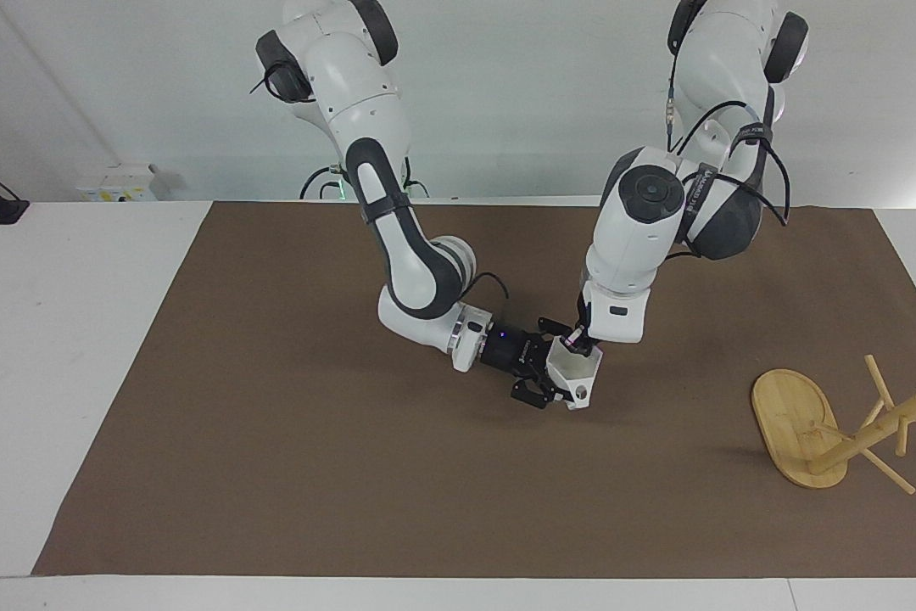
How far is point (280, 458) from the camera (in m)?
0.88
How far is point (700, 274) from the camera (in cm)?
112.9
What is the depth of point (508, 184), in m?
2.01
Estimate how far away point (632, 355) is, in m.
1.01
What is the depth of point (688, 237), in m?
0.61
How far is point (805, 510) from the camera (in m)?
0.85
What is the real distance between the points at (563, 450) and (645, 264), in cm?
44.3
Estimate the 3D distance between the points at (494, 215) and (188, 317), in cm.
66.9
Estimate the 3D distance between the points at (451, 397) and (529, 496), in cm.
22.5
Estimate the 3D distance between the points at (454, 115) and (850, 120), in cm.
137.9
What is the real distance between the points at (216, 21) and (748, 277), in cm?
157.9
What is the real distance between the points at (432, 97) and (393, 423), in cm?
117.4
